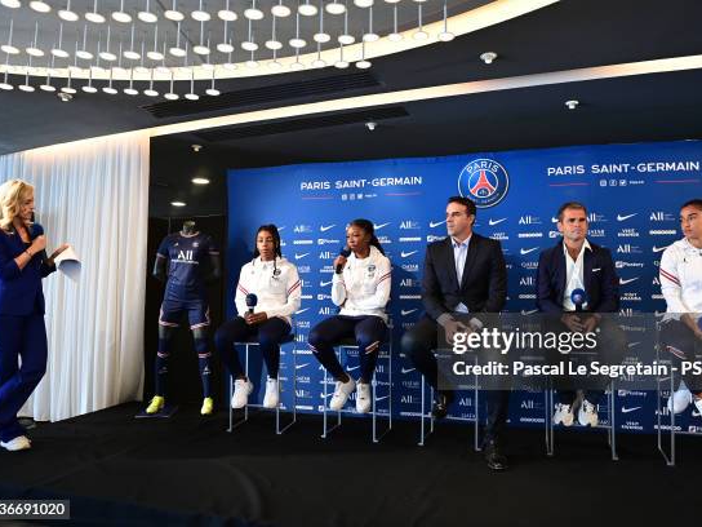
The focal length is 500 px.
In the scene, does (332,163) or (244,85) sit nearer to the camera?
(244,85)

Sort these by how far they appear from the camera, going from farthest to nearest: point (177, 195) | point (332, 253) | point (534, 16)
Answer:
point (177, 195) > point (332, 253) > point (534, 16)

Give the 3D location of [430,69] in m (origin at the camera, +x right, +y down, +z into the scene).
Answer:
(0.55, -1.35, 3.44)

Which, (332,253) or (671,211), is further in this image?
(332,253)

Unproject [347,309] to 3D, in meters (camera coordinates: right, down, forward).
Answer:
(-0.02, 0.34, 3.76)

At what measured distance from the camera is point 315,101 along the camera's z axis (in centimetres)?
403

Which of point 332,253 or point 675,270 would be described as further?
point 332,253

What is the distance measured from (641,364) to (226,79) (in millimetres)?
3555

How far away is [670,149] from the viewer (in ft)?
12.4

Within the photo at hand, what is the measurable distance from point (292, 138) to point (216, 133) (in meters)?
0.70

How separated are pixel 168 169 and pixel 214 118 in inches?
53.5

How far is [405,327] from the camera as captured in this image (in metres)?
4.20

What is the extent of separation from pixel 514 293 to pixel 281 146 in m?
2.65

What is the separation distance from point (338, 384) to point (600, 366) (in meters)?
1.74

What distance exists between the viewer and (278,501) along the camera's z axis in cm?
236

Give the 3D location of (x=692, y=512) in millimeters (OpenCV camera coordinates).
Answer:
(1536, 1118, 2199)

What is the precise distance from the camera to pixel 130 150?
16.1 ft

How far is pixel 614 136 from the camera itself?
4.51m

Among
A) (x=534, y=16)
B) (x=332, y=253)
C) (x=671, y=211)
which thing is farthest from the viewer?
(x=332, y=253)

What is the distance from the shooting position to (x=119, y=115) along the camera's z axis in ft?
14.3

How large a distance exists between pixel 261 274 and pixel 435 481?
2117 mm

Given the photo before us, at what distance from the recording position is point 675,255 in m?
3.15

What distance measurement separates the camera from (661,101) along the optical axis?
3.70 m
